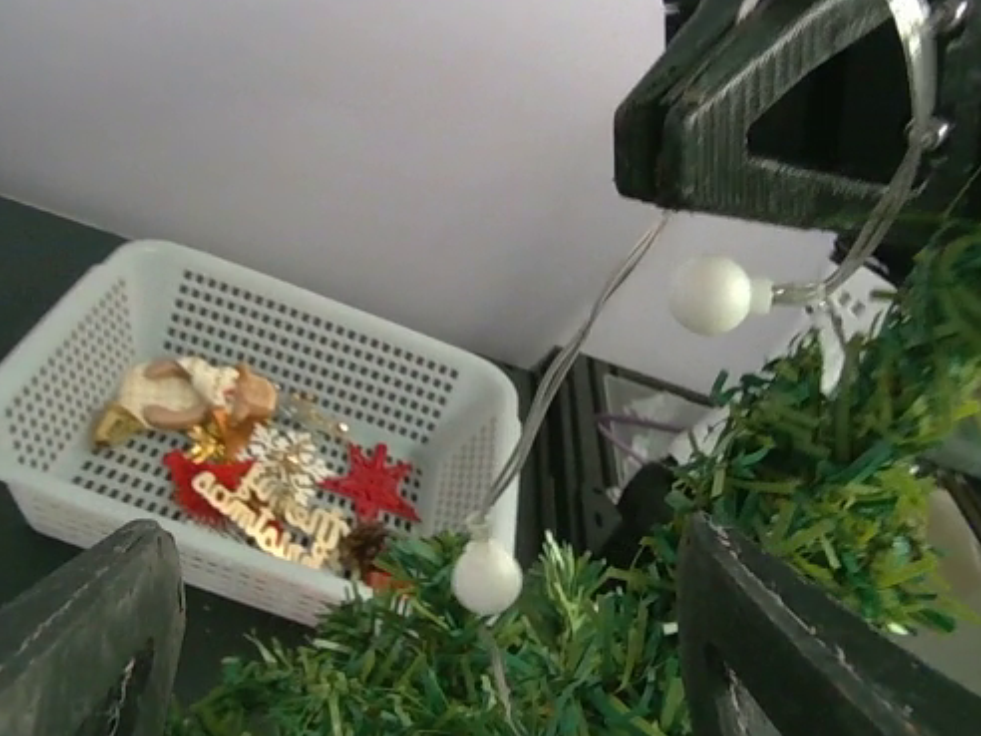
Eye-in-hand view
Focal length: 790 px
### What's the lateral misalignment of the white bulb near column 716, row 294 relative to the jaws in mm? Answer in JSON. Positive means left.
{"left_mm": -52}

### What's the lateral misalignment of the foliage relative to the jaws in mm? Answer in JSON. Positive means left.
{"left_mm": 11}

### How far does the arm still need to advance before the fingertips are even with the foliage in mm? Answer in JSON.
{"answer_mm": 61}

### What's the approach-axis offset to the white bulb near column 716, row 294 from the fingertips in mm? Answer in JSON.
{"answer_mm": 59}

